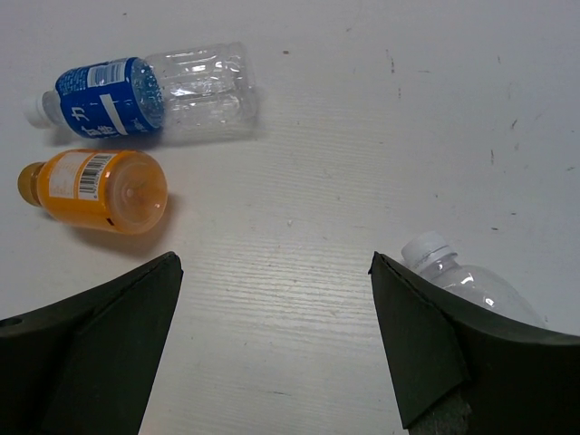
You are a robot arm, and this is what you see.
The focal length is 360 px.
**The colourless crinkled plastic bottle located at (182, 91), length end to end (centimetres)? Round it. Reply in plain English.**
Tip to tip, the colourless crinkled plastic bottle located at (182, 91) measures about 21 cm.

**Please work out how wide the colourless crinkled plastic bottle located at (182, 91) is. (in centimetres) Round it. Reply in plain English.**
Measured across, the colourless crinkled plastic bottle located at (182, 91) comes to 6 cm.

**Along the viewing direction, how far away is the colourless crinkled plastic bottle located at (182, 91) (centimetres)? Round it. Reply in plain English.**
Seen from the camera, the colourless crinkled plastic bottle located at (182, 91) lies at a depth of 34 cm.

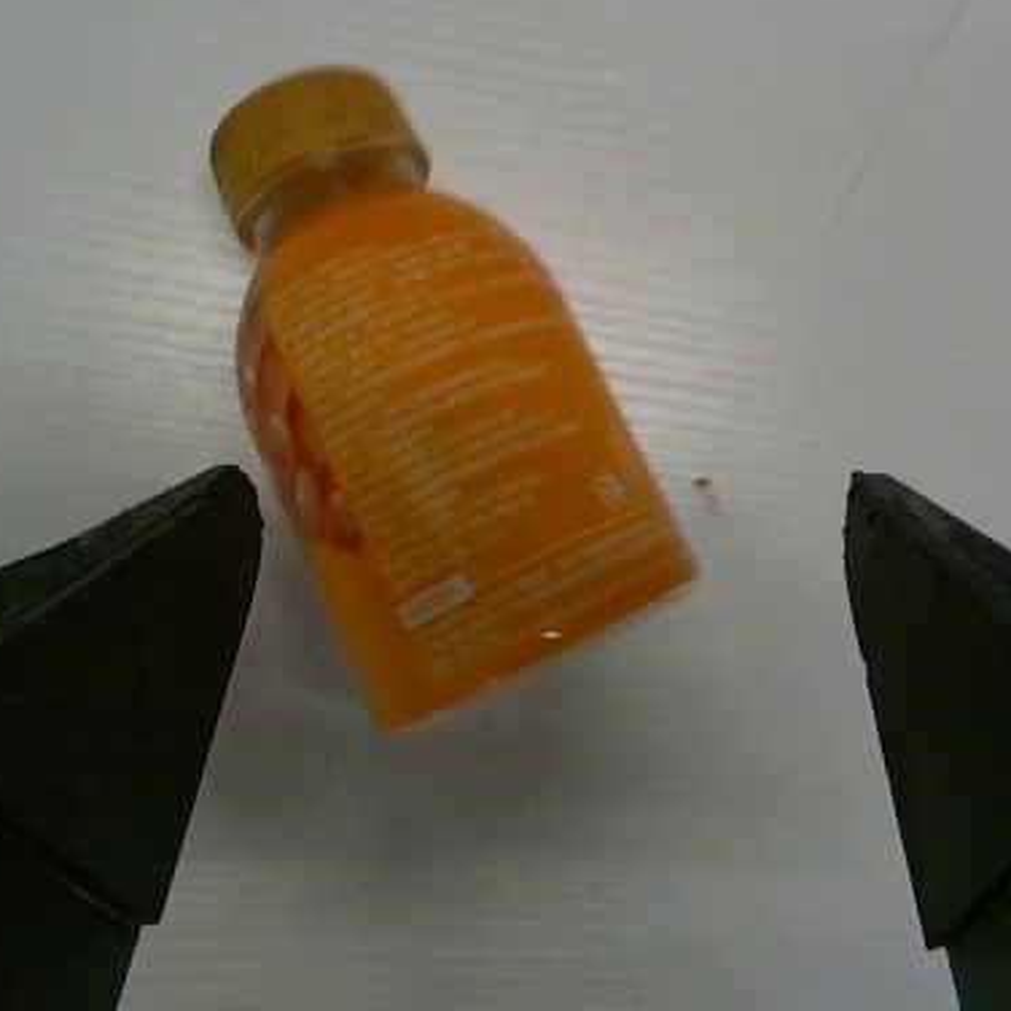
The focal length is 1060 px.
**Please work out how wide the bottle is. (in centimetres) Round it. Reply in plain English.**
Measured across, the bottle comes to 6 cm.

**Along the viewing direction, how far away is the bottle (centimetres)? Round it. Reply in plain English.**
Seen from the camera, the bottle lies at a depth of 16 cm.

